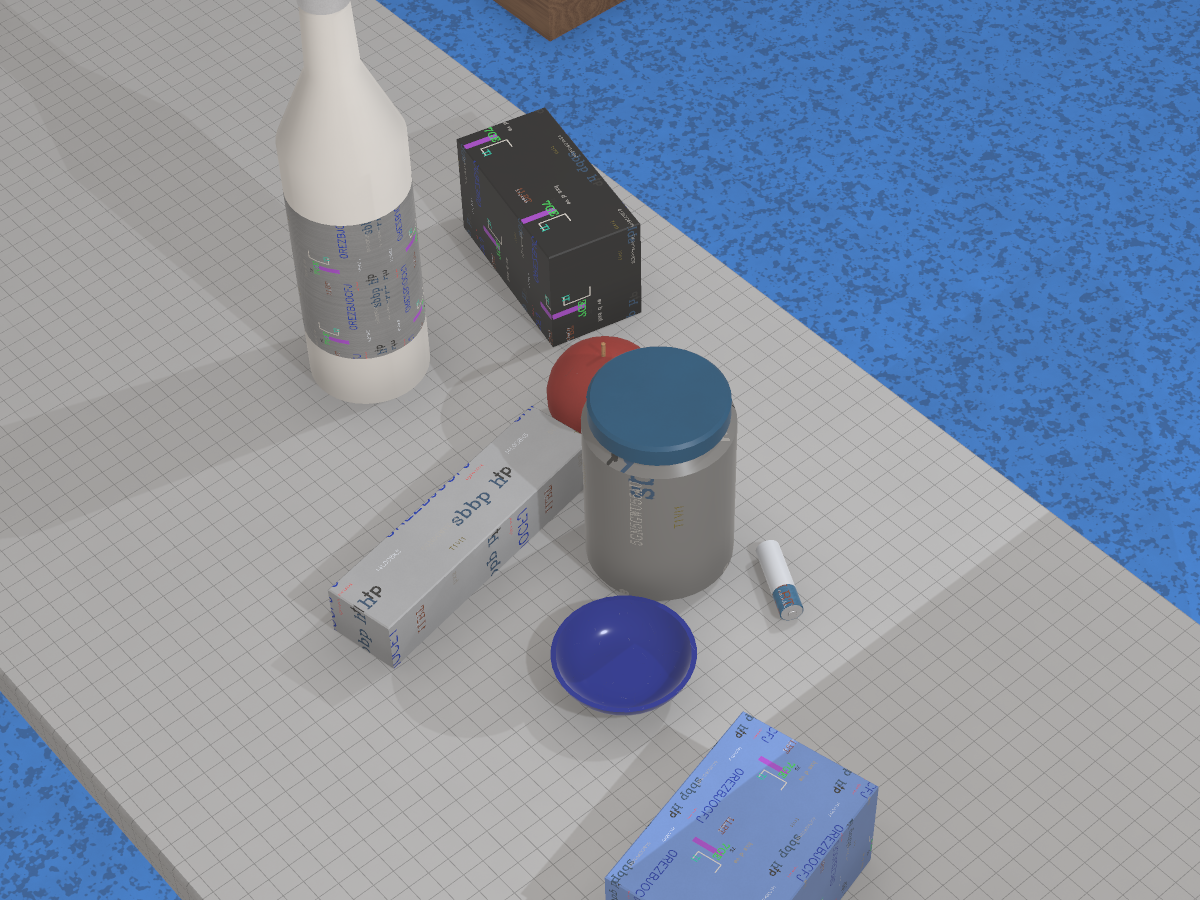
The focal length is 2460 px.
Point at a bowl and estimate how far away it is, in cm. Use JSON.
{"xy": [623, 655], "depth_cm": 139.1}
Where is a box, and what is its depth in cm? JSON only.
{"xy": [459, 537], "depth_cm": 140.8}
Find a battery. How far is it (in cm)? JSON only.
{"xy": [779, 580], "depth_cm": 141.2}
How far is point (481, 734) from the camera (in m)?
1.361
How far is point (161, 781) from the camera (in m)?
1.344
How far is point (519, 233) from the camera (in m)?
1.536
